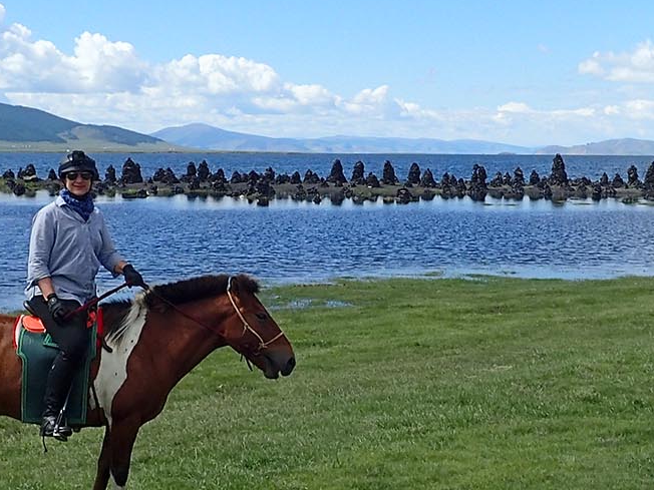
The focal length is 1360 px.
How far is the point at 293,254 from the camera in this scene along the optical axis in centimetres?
5735

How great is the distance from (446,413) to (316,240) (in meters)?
49.1

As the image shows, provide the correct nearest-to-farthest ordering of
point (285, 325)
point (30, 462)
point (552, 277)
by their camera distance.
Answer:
1. point (30, 462)
2. point (285, 325)
3. point (552, 277)

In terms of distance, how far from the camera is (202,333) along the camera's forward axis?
10931 millimetres

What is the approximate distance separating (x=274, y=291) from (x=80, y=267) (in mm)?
30707

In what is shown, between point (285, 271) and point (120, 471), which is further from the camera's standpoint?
point (285, 271)

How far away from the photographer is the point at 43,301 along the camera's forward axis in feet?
33.9

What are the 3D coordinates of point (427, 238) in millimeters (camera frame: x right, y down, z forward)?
(4996, -298, 67434)

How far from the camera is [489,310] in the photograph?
33.4 meters

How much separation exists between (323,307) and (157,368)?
25.4 meters

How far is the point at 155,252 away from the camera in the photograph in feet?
193

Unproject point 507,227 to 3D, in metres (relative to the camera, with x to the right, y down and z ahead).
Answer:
(10.14, -0.96, 76.62)

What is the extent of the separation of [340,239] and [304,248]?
564 centimetres

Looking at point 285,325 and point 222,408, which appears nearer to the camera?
point 222,408

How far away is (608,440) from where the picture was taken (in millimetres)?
14352

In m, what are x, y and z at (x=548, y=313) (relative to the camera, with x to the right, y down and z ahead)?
(5.21, 1.61, 32.03)

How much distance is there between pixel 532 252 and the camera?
5915 cm

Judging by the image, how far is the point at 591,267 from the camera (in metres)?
51.4

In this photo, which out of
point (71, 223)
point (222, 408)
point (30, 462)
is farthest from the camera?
point (222, 408)

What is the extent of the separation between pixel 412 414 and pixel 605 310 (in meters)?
16.9

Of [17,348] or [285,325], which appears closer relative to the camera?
[17,348]

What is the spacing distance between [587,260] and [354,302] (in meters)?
19.9

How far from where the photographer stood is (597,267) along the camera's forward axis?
168 ft
